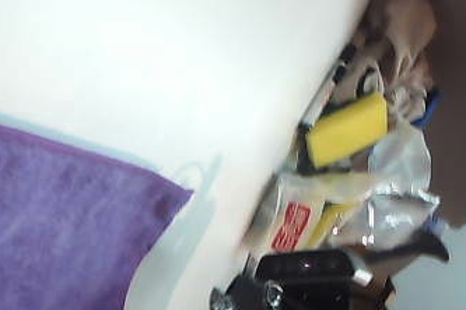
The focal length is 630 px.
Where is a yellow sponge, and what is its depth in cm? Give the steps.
Position in the image: (357, 124)
Opposite edges: (308, 150), (387, 111)
Apparent span = √((387 − 308)² + (150 − 111)²) = 88 px
Physical span ≈ 11.0 cm
Distance from the camera = focal length × physical span / apparent span = 630 × 11.0 / 88 = 78.8 cm
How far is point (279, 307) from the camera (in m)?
0.356
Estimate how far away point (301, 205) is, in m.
0.774
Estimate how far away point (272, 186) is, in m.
0.808
